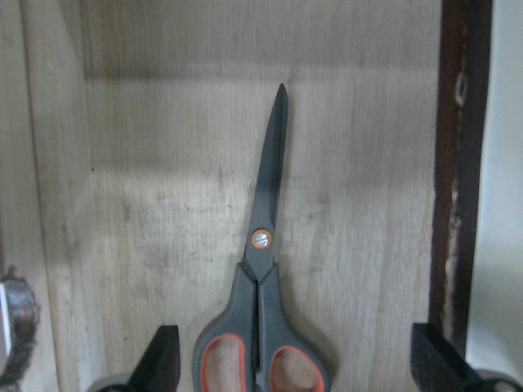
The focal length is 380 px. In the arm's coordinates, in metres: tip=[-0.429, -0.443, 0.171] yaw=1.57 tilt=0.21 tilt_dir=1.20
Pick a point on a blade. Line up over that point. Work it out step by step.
Blade: at (258, 259)
Spot straight below the gripper: (270, 289)
Gap right in the image ≈ -0.005 m
Gap up in the image ≈ 0.016 m
Image right, in the arm's axes = (cos(yaw), sin(yaw)) = (cos(1.57), sin(1.57)) = (0.001, 1.000)
Image up, in the arm's axes = (-sin(yaw), cos(yaw)) = (-1.000, 0.001)
Move = gap right * image right + gap up * image up = -0.005 * (0.001, 1.000) + 0.016 * (-1.000, 0.001) = (-0.016, -0.005) m
Target = tip + move = (-0.429, -0.443) + (-0.016, -0.005) = (-0.445, -0.448) m
Length of the move = sqrt((-0.016)^2 + (-0.005)^2) = 0.017 m
Lined up to begin with (within 0.02 m)? 0.017 < 0.02, so yes
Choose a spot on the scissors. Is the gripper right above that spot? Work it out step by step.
Scissors: at (253, 318)
Spot straight below the gripper: (270, 289)
Gap right in the image ≈ -0.009 m
Gap up in the image ≈ -0.017 m
Image right, in the arm's axes = (cos(yaw), sin(yaw)) = (cos(1.57), sin(1.57)) = (0.001, 1.000)
Image up, in the arm's axes = (-sin(yaw), cos(yaw)) = (-1.000, 0.001)
Move = gap right * image right + gap up * image up = -0.009 * (0.001, 1.000) + (-0.017) * (-1.000, 0.001) = (0.017, -0.009) m
Target = tip + move = (-0.429, -0.443) + (0.017, -0.009) = (-0.412, -0.452) m
Length of the move = sqrt(0.017^2 + (-0.009)^2) = 0.019 m
Lined up (within 0.02 m)? 0.019 < 0.02, so yes
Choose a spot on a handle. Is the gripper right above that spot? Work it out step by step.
Handle: at (234, 322)
Spot straight below the gripper: (270, 289)
Gap right in the image ≈ -0.019 m
Gap up in the image ≈ -0.019 m
Image right, in the arm's axes = (cos(yaw), sin(yaw)) = (cos(1.57), sin(1.57)) = (0.001, 1.000)
Image up, in the arm's axes = (-sin(yaw), cos(yaw)) = (-1.000, 0.001)
Move = gap right * image right + gap up * image up = -0.019 * (0.001, 1.000) + (-0.019) * (-1.000, 0.001) = (0.019, -0.019) m
Target = tip + move = (-0.429, -0.443) + (0.019, -0.019) = (-0.410, -0.462) m
Length of the move = sqrt(0.019^2 + (-0.019)^2) = 0.027 m
Lined up (within 0.02 m)? 0.027 >= 0.02, so no
